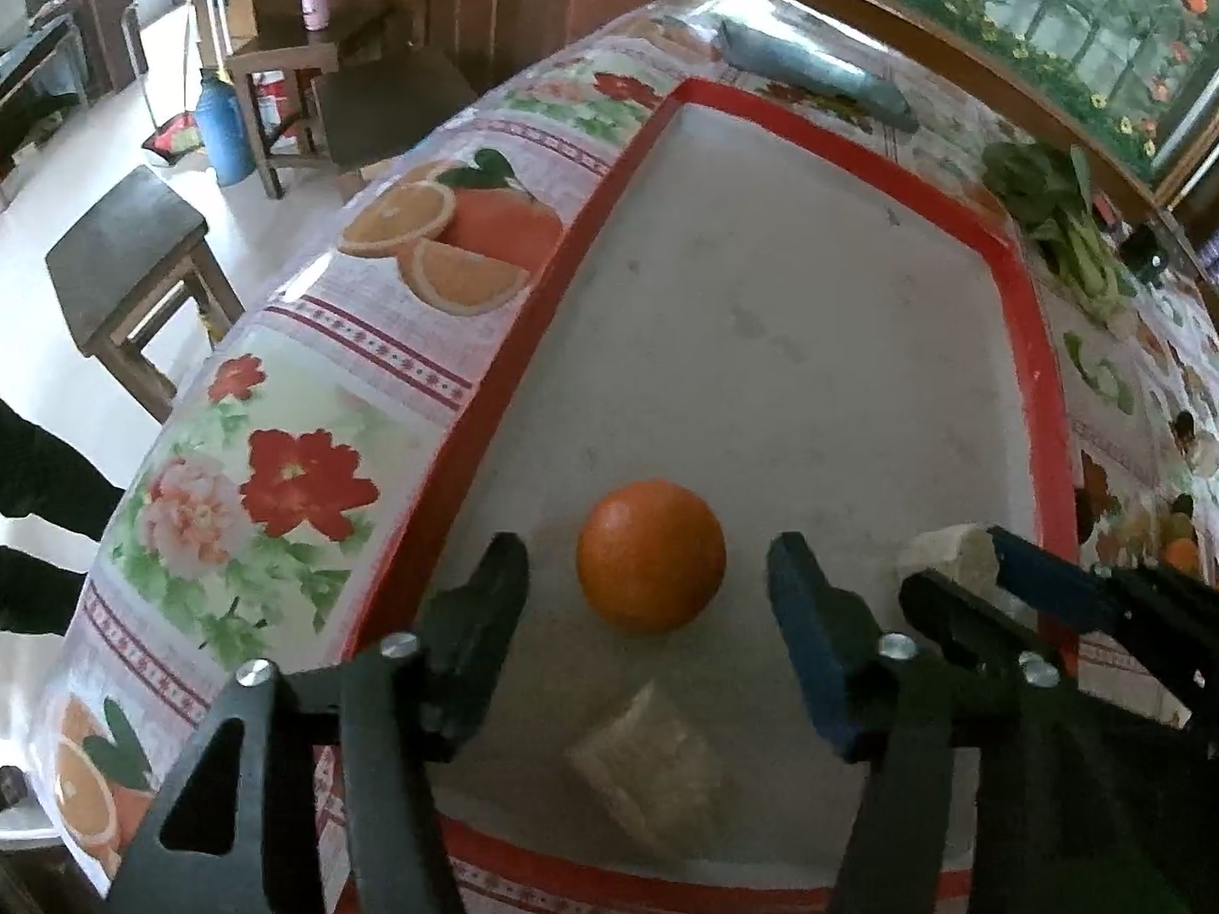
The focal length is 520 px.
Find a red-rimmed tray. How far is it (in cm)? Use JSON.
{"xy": [1046, 367], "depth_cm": 18.2}
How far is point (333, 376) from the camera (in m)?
0.134
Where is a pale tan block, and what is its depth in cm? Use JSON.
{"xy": [646, 770], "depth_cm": 8.7}
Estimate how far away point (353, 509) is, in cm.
12.2
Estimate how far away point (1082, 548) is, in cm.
17.4
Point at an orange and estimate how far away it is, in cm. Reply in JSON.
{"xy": [652, 554], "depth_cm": 10.3}
